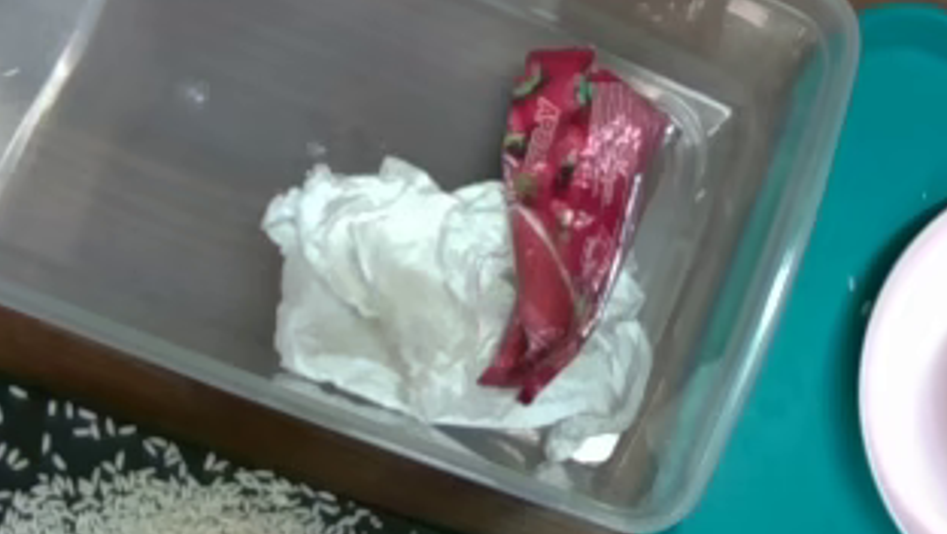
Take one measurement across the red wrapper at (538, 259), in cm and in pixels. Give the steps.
Real span ≈ 12.2 cm
Edges: (494, 385), (605, 70)
Span in pixels = √((605 - 494)² + (385 - 70)²) = 334 px
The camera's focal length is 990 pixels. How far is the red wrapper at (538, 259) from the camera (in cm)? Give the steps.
Distance from the camera = focal length · real span / span in pixels = 990 · 12.2 / 334 = 36.2 cm
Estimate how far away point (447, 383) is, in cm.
34.0
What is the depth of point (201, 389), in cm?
37.5
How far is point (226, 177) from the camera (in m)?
0.38
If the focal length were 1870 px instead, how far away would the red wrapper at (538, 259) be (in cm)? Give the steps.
Distance from the camera = focal length · real span / span in pixels = 1870 · 12.2 / 334 = 68.3 cm
